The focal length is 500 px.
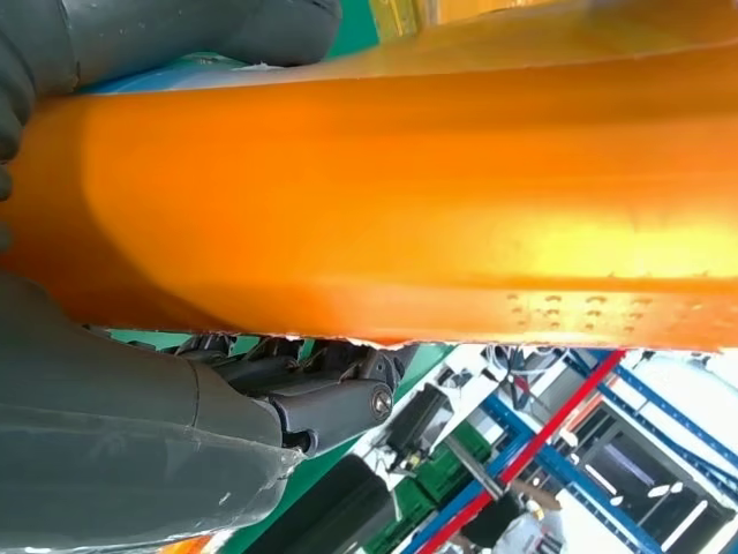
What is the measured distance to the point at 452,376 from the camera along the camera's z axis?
935mm

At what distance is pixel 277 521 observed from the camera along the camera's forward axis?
78.3cm

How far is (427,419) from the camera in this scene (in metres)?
0.882

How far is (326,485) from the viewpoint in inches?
31.84

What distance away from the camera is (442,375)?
36.32 inches

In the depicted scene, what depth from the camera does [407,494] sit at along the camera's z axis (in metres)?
2.573

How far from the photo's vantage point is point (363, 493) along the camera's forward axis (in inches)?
31.71
